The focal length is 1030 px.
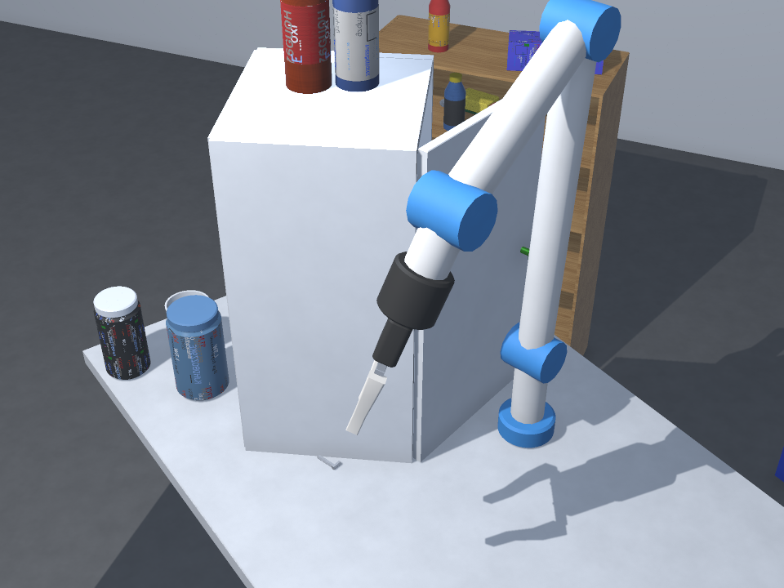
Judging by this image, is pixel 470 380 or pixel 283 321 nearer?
pixel 283 321

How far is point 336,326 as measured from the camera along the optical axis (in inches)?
53.49

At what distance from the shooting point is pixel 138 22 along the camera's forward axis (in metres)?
4.674

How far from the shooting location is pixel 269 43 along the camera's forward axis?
4.447 meters

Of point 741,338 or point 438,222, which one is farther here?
point 741,338

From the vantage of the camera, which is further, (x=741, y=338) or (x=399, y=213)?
(x=741, y=338)

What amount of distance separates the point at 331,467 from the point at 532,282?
39.7 cm

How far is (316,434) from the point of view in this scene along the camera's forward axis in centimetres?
148.1

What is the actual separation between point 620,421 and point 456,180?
66.1 cm

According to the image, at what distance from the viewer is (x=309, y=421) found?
1.467 metres

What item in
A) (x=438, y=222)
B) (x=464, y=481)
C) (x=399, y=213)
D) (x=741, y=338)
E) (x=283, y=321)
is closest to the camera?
(x=438, y=222)

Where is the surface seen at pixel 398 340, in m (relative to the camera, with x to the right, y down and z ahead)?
(0.007, 0.050, 1.099)

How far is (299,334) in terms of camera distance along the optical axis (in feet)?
4.506

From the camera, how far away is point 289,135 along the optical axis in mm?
1225

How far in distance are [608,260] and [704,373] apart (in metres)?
0.590

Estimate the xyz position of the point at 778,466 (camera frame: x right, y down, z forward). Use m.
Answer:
(0.959, 0.428, 2.560)

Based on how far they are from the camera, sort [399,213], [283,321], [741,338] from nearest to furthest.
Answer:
[399,213] < [283,321] < [741,338]

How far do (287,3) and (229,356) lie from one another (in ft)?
2.117

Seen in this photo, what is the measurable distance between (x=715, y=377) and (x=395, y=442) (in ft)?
5.501

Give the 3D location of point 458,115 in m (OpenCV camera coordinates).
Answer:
(0.161, -0.432, 2.498)

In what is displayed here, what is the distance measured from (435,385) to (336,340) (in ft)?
0.536

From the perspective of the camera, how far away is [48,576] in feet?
7.666

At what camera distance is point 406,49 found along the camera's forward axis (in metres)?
2.480
